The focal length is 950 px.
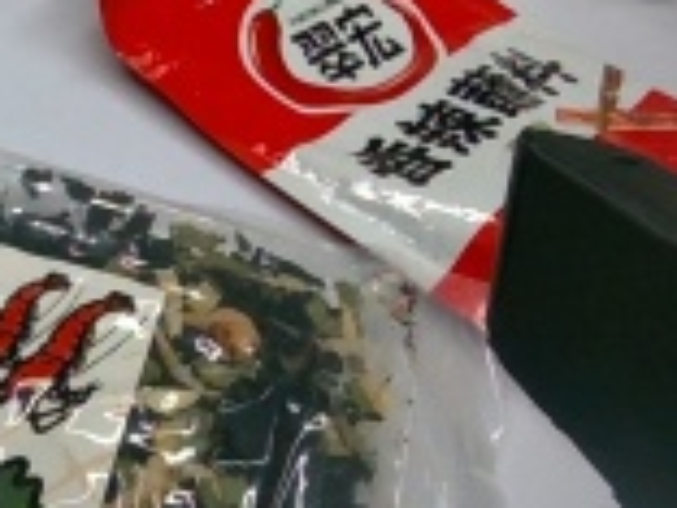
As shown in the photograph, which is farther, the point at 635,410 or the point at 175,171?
the point at 175,171

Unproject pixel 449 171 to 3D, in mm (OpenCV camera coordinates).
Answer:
(30, -24, 291)

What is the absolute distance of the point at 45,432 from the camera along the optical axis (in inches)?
6.99

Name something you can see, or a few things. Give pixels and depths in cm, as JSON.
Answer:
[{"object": "seaweed bag", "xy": [62, 475], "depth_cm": 17.2}]

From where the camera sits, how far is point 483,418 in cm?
24.7

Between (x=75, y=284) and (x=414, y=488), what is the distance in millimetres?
86

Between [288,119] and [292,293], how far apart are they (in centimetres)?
8.6

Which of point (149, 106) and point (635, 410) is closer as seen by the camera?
point (635, 410)

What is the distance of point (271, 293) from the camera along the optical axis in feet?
0.76

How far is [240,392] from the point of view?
202 millimetres

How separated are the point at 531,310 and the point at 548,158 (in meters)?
0.02

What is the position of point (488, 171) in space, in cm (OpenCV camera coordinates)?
(4.2, -2.4, 29.4)

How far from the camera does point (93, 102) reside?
0.936 ft

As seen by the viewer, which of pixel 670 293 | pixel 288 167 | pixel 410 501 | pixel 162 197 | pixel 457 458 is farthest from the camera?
pixel 288 167

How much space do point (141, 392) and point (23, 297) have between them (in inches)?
1.40

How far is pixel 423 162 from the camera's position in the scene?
0.29m

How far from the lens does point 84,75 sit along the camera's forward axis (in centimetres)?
29.3

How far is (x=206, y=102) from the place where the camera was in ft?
0.96
